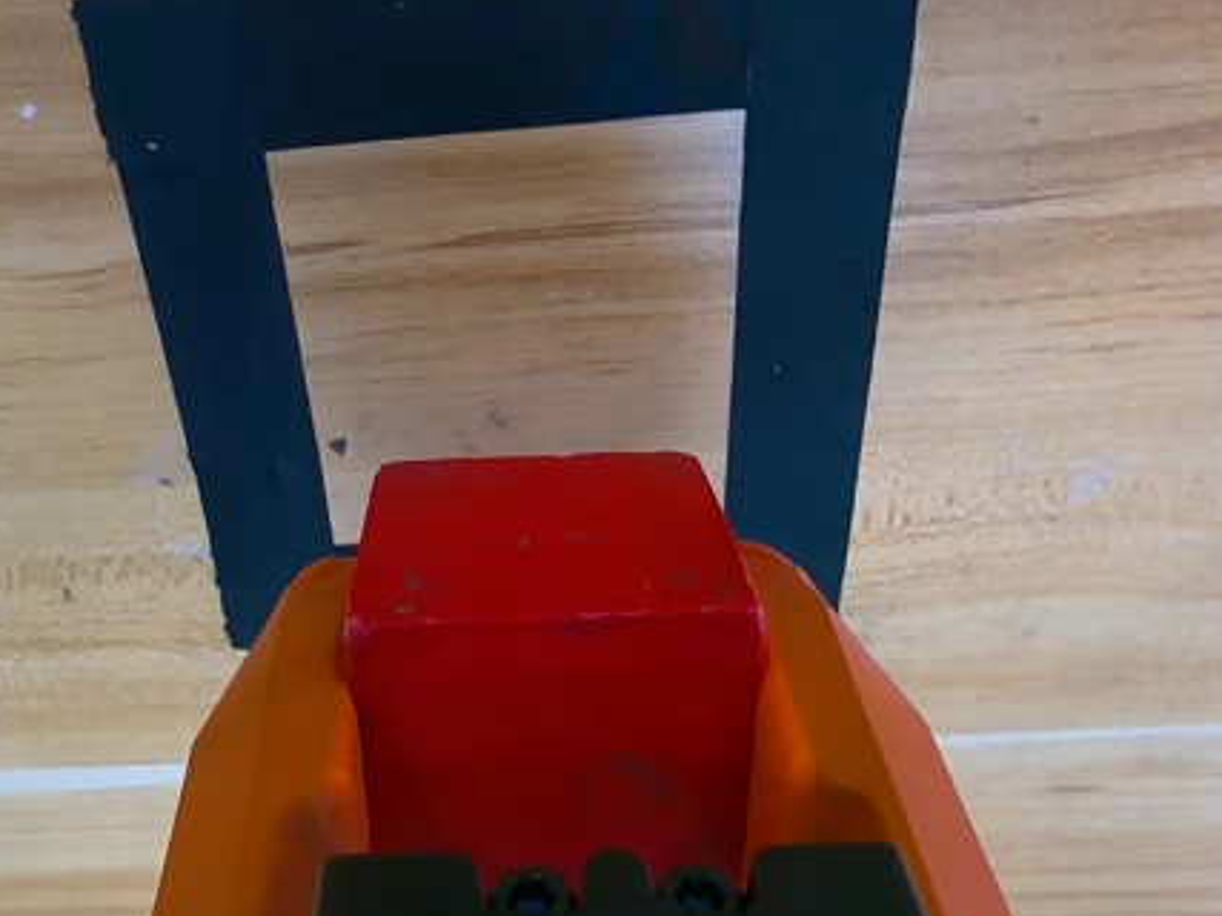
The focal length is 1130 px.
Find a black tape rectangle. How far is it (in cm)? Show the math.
Pixel: (616, 32)
Opposite edges: (261, 67), (746, 21)
Size in pixels = sqrt((746 - 261)**2 + (67 - 21)**2) = 487 px
True size ~ 6.0 cm
Depth = focal length * true size / size in pixels = 1130 * 6.0 / 487 = 13.9 cm
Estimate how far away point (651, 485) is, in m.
0.13
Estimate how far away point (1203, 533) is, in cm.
17.5
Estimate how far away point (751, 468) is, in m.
0.17
